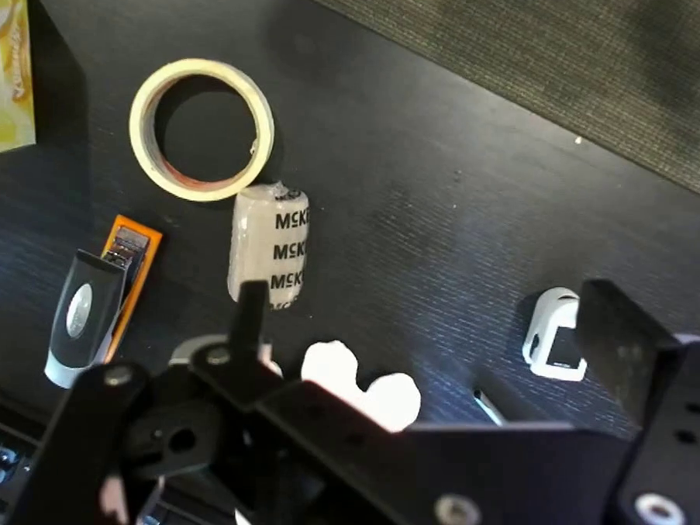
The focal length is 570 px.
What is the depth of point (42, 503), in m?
0.079
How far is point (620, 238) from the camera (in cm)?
41.5
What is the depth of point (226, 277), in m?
0.432
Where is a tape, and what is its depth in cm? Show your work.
Pixel: (143, 126)
Opposite edges: (149, 76), (253, 180)
Size in the image = √((253 - 149)² + (180 - 76)²) = 147 px
Actual size ≈ 9.4 cm
Distance from the camera = focal length × actual size / size in the image = 570 × 9.4 / 147 = 36.4 cm
